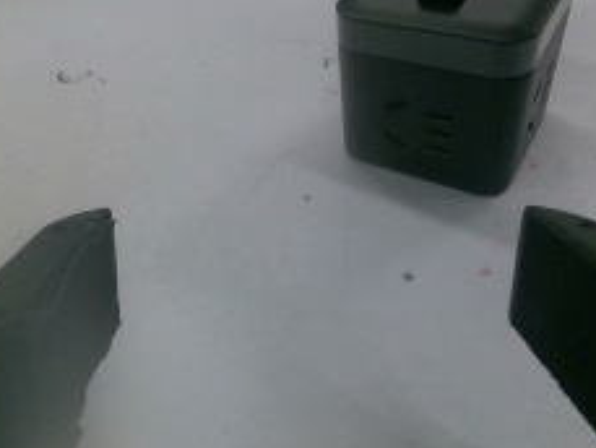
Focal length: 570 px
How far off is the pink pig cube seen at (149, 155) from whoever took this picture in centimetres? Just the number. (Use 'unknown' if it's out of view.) unknown
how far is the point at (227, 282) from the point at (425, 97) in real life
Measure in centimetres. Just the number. 8.2
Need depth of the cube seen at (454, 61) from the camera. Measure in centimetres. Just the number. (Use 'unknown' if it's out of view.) 15.8
